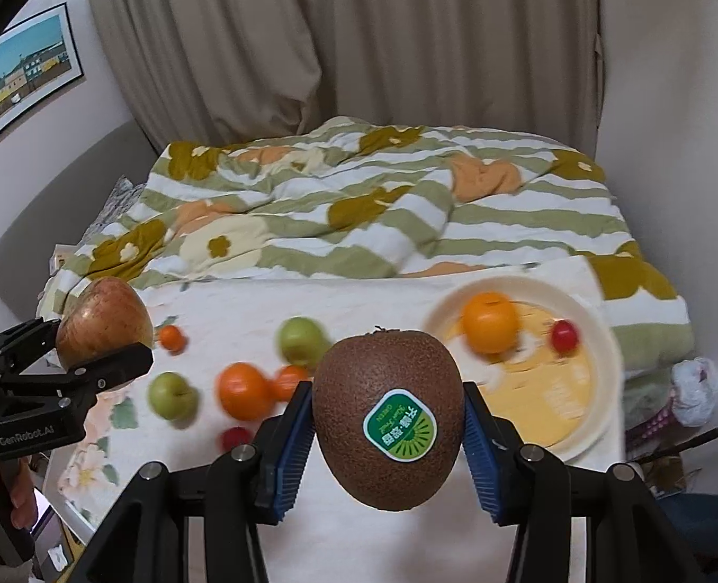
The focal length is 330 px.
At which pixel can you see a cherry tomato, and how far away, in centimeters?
(564,334), 25.6 centimeters

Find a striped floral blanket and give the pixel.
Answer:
(373,211)

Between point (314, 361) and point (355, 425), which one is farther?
point (314, 361)

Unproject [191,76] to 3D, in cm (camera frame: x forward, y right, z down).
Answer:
(109.5, -78.0, -98.6)

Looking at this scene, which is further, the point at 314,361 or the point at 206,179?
the point at 206,179

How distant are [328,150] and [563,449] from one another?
1082 millimetres

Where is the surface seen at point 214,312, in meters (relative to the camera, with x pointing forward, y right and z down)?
(0.408, -0.196, 0.026)

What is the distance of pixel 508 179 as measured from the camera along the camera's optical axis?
2.538 ft

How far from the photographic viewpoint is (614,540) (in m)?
0.036

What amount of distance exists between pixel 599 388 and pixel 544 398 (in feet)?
0.185

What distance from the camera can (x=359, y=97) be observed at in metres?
1.196

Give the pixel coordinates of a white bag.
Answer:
(693,389)

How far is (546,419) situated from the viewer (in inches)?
9.09

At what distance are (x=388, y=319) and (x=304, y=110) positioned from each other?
3.841 feet

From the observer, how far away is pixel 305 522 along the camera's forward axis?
219 millimetres

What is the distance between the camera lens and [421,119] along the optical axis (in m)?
1.237

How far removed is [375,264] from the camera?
1.970ft

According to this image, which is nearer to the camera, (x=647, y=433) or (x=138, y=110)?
(x=647, y=433)

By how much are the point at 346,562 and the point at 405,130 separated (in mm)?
1275

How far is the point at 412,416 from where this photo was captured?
0.085 metres

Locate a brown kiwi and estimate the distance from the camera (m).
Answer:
[388, 417], 0.085 m

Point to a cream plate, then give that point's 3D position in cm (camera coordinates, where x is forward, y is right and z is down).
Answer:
(604,369), at (23.0, 22.5, 7.0)
